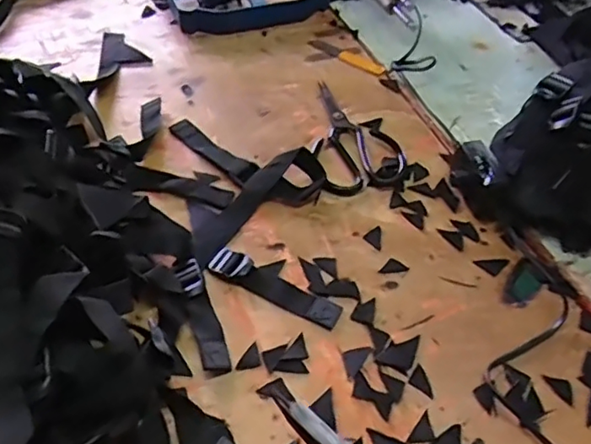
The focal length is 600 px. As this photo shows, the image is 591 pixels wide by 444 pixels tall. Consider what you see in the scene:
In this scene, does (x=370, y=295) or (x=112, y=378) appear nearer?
(x=112, y=378)

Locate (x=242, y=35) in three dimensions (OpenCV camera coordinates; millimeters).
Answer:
(-69, -242, 783)

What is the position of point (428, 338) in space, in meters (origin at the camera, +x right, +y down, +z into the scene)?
(0.117, 0.102, 0.523)

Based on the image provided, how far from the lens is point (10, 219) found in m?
0.443

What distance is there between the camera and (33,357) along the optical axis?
411mm

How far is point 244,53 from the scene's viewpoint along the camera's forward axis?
0.766 meters

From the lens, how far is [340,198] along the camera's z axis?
2.017 feet

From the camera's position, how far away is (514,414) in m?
0.475

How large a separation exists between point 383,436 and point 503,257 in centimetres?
21.9

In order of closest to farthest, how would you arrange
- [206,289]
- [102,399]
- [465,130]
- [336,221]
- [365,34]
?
1. [102,399]
2. [206,289]
3. [336,221]
4. [465,130]
5. [365,34]

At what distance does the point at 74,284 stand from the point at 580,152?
461mm

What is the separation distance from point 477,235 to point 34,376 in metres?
0.412

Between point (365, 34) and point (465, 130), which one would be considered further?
point (365, 34)

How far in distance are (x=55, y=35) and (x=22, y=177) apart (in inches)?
14.64

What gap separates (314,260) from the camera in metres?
0.570

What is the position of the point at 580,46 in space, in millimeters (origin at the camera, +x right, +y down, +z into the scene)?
(346, -214, 713)

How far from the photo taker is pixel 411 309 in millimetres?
539

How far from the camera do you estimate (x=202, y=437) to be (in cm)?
45.3

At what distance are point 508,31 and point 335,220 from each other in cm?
40.5

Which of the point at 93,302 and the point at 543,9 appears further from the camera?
the point at 543,9

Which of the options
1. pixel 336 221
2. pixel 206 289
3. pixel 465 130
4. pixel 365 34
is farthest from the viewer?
pixel 365 34

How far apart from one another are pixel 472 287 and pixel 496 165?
0.124 m

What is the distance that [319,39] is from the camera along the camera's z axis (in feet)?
2.586
